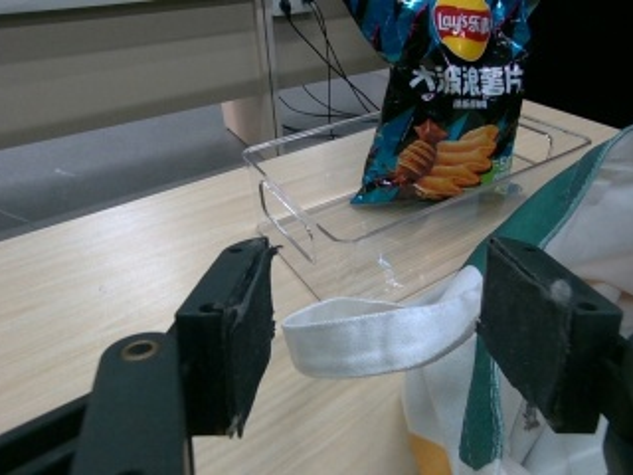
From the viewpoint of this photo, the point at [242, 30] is 1.5 meters away.
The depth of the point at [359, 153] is 0.4 meters.
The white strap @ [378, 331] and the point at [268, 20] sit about 1.6 meters from each other.
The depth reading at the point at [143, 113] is 1.4 meters.
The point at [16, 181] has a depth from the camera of 1.8 meters.
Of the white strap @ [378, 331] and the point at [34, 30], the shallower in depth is the white strap @ [378, 331].
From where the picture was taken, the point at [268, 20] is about 1.5 meters away.
